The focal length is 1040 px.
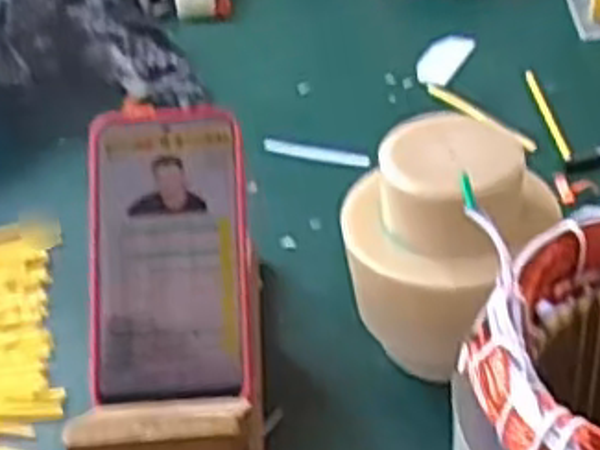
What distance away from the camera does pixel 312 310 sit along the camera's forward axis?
0.62 metres

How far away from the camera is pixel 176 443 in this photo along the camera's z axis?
0.47m

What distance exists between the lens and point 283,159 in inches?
29.02

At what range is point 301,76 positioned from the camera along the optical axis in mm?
820

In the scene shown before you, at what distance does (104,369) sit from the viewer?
542 mm

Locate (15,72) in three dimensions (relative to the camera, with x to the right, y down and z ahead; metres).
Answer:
(-0.204, -0.109, 0.788)

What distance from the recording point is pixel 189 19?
0.91m

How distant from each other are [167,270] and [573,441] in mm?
290

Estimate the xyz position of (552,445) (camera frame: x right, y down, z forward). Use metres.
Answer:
(0.078, 0.068, 0.312)

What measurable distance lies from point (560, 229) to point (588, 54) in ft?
1.53

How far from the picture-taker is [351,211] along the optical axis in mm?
542

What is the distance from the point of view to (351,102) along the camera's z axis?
0.78m

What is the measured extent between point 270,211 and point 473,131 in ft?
0.68

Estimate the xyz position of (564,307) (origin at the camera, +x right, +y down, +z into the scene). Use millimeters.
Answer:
(102, 31, 391)

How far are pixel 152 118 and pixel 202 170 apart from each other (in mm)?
41

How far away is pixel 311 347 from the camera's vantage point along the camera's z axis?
1.961 ft

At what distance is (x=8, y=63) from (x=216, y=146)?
0.917 feet
